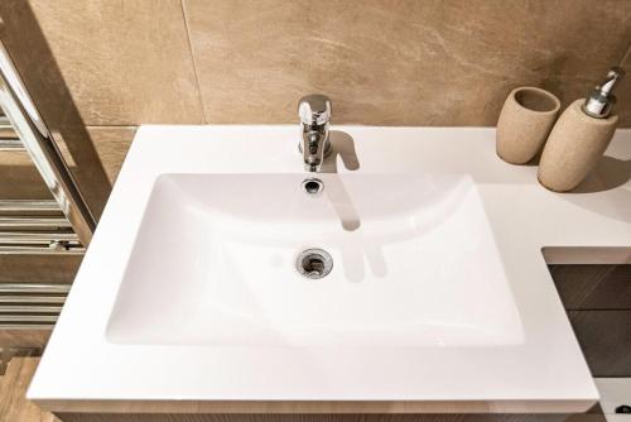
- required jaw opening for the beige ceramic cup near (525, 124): 6.9 centimetres
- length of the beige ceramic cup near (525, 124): 10.8 centimetres
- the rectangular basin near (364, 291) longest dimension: 51.2 centimetres
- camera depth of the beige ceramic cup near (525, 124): 84.3 centimetres
